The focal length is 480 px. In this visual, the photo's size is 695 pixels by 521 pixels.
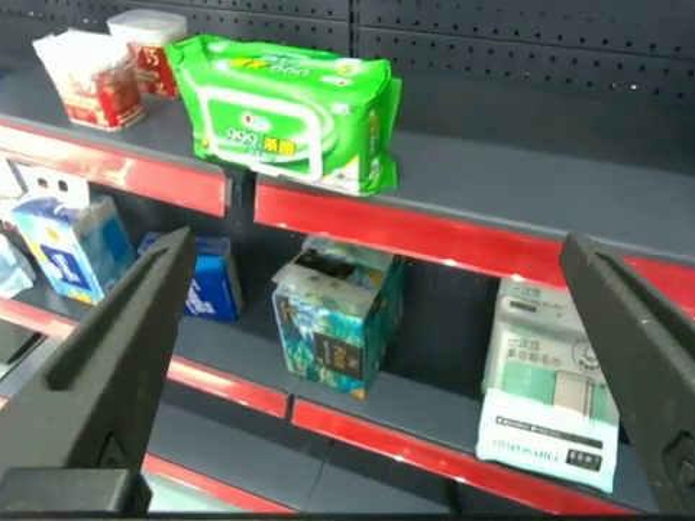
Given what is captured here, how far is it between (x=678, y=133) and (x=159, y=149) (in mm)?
547

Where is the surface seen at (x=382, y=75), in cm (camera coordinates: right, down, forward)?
(2.8, -14.7, 38.3)

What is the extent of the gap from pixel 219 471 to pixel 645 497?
771 millimetres

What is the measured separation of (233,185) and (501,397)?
45.6cm

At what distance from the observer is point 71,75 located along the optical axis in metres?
0.50

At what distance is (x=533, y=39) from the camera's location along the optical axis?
571 millimetres

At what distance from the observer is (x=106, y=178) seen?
1.694ft

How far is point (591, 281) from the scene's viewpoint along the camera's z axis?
0.12 metres

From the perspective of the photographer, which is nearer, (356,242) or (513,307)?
(356,242)

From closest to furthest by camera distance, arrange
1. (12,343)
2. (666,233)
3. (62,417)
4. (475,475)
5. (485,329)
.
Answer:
(62,417) → (666,233) → (475,475) → (485,329) → (12,343)

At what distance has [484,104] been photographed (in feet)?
1.87

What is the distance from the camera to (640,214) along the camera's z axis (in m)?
0.41

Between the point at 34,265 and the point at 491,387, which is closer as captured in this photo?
the point at 491,387

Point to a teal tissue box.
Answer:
(339,319)

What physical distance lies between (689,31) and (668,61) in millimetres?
33

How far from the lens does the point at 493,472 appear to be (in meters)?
0.64

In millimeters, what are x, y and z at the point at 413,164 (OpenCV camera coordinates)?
(64, -94, 473)

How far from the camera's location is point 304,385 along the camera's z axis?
0.73m

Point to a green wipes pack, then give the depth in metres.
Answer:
(288, 107), 0.381 metres
